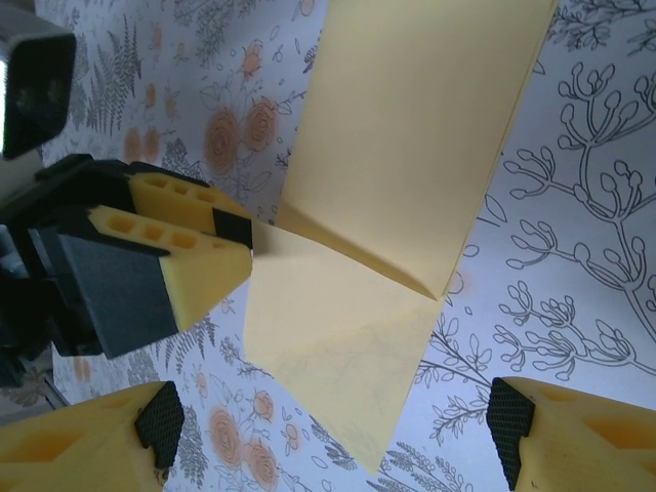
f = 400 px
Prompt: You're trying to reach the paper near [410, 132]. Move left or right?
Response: Right

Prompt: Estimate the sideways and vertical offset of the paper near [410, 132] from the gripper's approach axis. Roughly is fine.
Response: 3 centimetres right, then 5 centimetres up

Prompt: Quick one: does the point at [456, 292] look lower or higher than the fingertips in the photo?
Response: Higher

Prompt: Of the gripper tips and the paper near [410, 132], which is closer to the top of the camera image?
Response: The paper near [410, 132]

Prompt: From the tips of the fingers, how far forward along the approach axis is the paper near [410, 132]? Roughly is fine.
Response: 9 centimetres

